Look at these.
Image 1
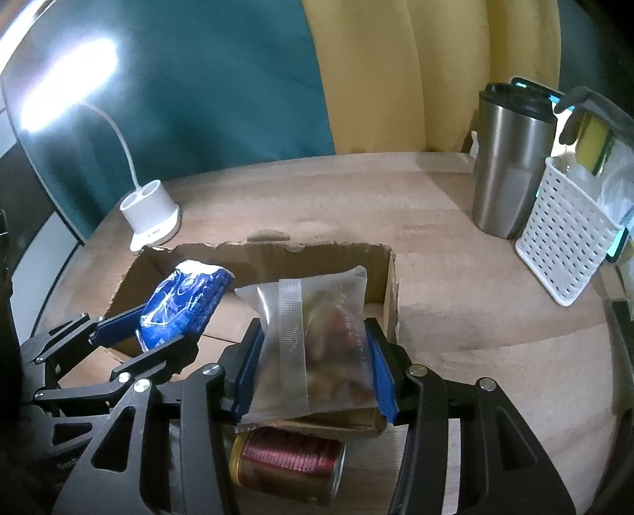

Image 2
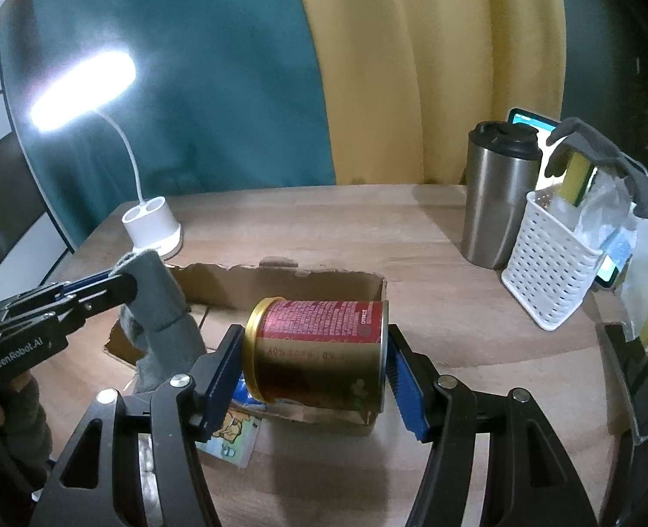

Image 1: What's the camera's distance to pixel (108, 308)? 6.8 in
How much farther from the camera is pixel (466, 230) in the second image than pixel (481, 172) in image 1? 3.6 in
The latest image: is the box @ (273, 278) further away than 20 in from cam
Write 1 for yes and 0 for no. 0
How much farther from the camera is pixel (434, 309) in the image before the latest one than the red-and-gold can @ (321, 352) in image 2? 3.7 in
